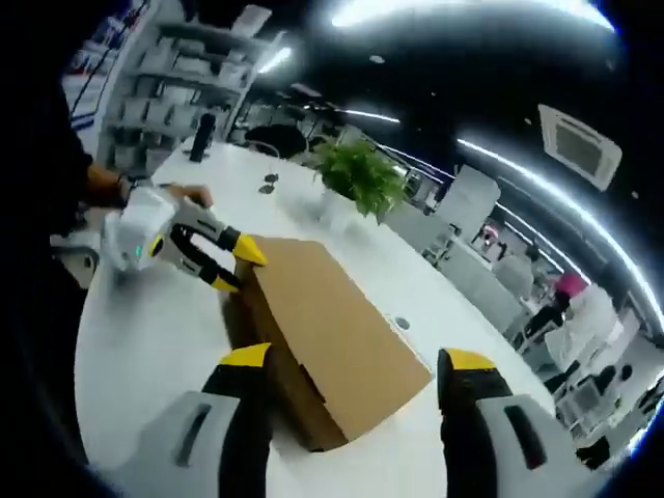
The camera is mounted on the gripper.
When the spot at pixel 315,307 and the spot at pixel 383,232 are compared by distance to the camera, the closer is the spot at pixel 315,307.
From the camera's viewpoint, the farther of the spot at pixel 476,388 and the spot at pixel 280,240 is the spot at pixel 280,240.
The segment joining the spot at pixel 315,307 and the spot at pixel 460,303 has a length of 76.0cm.
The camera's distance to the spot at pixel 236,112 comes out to 145.1cm.
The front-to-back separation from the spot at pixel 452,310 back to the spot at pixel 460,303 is 10.9cm.
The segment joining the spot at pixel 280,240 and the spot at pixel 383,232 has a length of 83.5cm.
